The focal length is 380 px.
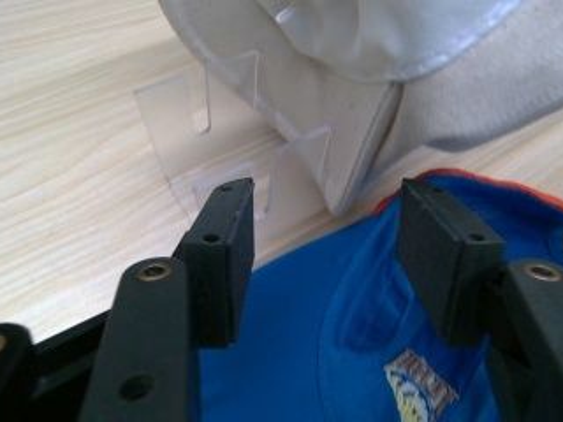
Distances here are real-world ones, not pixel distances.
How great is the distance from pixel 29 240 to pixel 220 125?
119mm

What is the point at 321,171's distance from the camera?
18.6 cm

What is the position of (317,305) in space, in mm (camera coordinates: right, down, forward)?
(15, 39, 157)

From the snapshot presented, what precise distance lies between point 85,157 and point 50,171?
0.068ft

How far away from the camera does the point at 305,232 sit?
0.215 m

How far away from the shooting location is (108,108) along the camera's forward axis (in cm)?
26.6

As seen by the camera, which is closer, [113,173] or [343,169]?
[343,169]

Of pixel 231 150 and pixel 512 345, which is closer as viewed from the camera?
pixel 512 345

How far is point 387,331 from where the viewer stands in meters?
0.153

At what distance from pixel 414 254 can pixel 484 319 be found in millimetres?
26

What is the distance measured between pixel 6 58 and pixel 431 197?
329 mm

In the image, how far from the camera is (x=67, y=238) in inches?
8.29

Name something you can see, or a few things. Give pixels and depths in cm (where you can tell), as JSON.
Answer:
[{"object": "blue cap", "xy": [326, 324], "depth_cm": 16.0}, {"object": "clear stand", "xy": [220, 132]}]

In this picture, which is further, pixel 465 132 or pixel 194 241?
pixel 465 132

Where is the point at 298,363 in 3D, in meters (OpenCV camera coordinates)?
(0.007, 0.063, 0.157)

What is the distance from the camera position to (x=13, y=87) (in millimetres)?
275

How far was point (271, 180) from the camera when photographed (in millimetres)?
176

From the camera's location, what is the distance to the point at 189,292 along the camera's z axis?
7.1 cm
